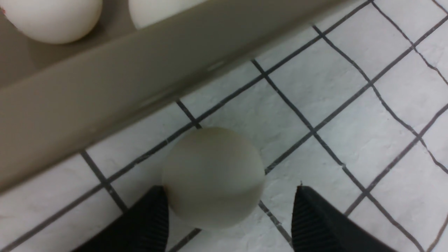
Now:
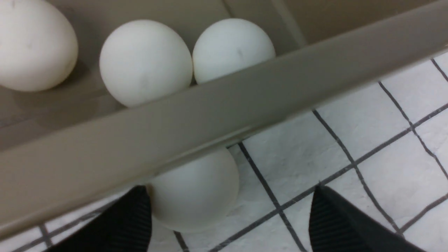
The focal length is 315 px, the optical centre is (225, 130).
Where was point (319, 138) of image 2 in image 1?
[336, 64]
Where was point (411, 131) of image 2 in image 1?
[412, 50]
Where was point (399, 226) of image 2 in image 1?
[418, 132]
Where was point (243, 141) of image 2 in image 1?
[269, 75]
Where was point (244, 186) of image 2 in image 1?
[278, 114]
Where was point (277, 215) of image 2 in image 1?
[312, 136]
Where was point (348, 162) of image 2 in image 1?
[366, 82]
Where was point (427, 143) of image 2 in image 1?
[427, 59]
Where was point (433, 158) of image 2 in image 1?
[435, 71]
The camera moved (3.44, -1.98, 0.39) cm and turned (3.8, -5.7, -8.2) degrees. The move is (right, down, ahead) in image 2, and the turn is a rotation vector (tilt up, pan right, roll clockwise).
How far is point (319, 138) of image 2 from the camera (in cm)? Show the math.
In image 1: (336, 64)
Lens distortion: small
Corrected for the turn = (336, 64) rotated by (-3.8, 5.7, 8.2) degrees = (378, 102)
Parallax in x = 378 - 319 = 59 px
Pixels from centre = 378 - 225 = 153 px
Depth = (focal length * move right - pixels from centre * move ahead) / parallax = (315 * 3.44 - 153 * 0.39) / 59 = (1083.6 - 59.67) / 59 = 1023.93 / 59 = 17.4 cm
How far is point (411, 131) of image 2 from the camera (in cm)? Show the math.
In image 1: (412, 50)
Lens distortion: small
Corrected for the turn = (412, 50) rotated by (-3.8, 5.7, 8.2) degrees = (463, 98)
Parallax in x = 463 - 411 = 52 px
Pixels from centre = 463 - 225 = 238 px
Depth = (focal length * move right - pixels from centre * move ahead) / parallax = (315 * 3.44 - 238 * 0.39) / 52 = (1083.6 - 92.82) / 52 = 990.78 / 52 = 19.1 cm
